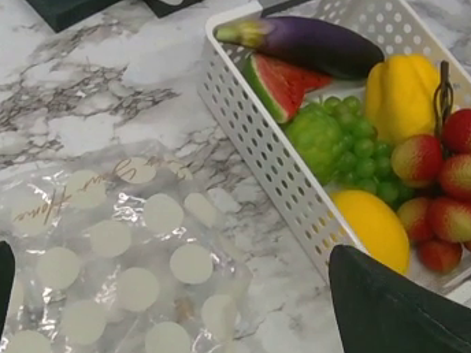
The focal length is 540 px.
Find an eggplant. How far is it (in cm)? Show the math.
Location: (319, 45)
Edges: (294, 63), (308, 18)
Apparent span = sqrt((308 - 294)^2 + (63 - 18)^2) = 47 px
Physical span: about 4.0 cm
Depth = focal length * physical span / apparent span = 540 * 4.0 / 47 = 46.0 cm
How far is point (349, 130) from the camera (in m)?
0.482
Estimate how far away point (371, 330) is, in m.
0.116
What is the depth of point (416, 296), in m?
0.103
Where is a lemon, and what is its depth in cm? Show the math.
Location: (377, 226)
Edges: (352, 191), (407, 269)
Apparent span = sqrt((407 - 352)^2 + (269 - 191)^2) = 95 px
Physical span: about 7.5 cm
Depth = focal length * physical span / apparent span = 540 * 7.5 / 95 = 42.6 cm
